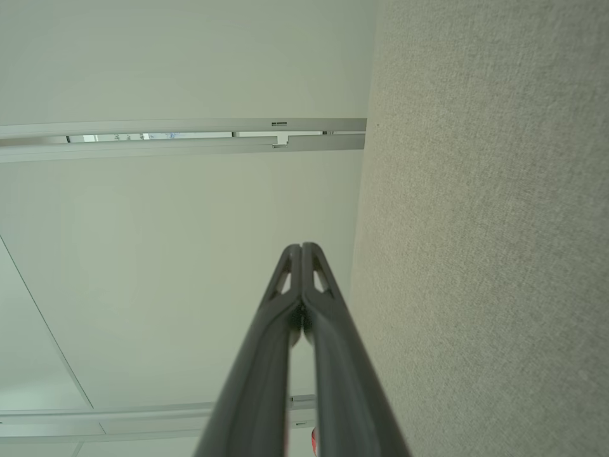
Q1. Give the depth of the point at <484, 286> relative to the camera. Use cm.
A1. 20.1 cm

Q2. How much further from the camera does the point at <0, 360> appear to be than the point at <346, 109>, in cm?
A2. 23.9 cm

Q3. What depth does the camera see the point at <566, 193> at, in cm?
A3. 14.6 cm

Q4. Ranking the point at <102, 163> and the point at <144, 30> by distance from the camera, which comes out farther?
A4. the point at <102, 163>

